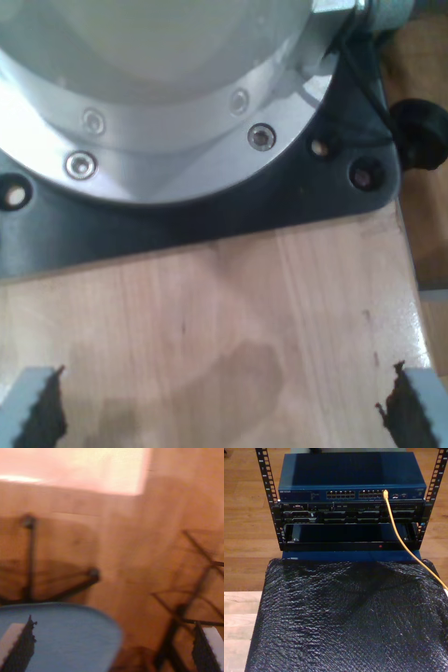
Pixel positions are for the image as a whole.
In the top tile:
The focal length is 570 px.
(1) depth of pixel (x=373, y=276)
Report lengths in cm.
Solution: ~18.5 centimeters
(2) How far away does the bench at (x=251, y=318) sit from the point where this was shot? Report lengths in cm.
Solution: ~18.1 centimeters
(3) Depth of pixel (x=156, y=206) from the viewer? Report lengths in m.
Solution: ~0.162 meters
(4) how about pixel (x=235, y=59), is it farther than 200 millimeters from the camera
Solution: nope
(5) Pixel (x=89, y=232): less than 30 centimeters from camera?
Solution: yep
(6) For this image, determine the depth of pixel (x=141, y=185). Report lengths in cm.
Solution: ~15.9 centimeters
